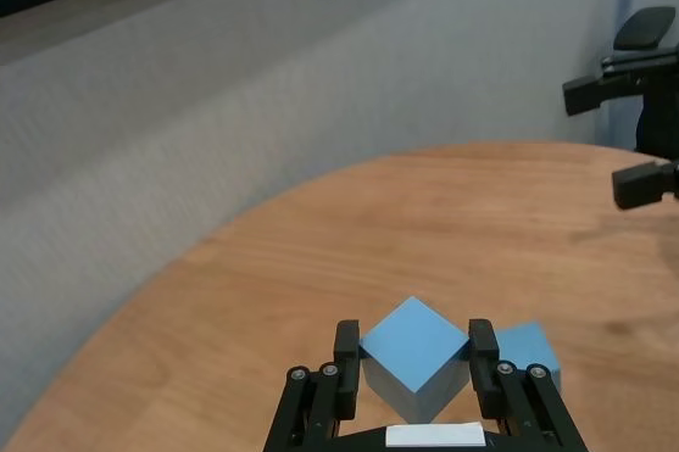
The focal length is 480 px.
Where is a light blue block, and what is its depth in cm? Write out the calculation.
Pixel: (524, 345)
Edges: (501, 330), (559, 364)
Span in pixels = √((559 − 501)² + (364 − 330)²) = 67 px
Physical span ≈ 3.1 cm
Depth = focal length × physical span / span in pixels = 480 × 3.1 / 67 = 22.2 cm
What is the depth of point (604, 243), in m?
0.353
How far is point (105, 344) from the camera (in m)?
0.392
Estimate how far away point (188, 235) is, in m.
0.473
